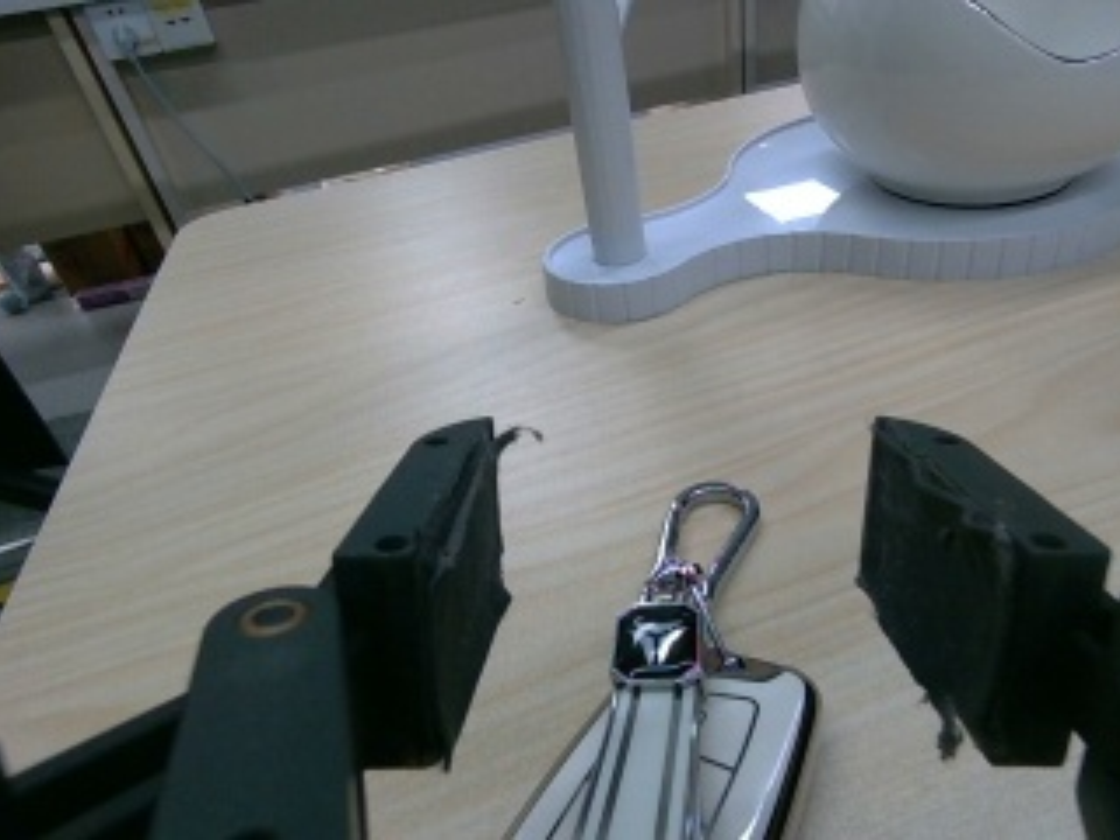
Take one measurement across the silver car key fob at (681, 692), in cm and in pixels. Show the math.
Physical size ≈ 3.5 cm
Endpoints: (614, 658), (804, 755)
Size in pixels = √((804 - 614)² + (755 - 658)²) = 213 px
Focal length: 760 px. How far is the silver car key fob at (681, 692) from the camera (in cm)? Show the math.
Depth = focal length · physical size / size in pixels = 760 · 3.5 / 213 = 12.5 cm
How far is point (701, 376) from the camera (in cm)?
24.0
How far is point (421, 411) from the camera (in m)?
0.24
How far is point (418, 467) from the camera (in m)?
0.09
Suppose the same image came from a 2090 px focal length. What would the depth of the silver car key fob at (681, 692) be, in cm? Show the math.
Depth = focal length · physical size / size in pixels = 2090 · 3.5 / 213 = 34.3 cm
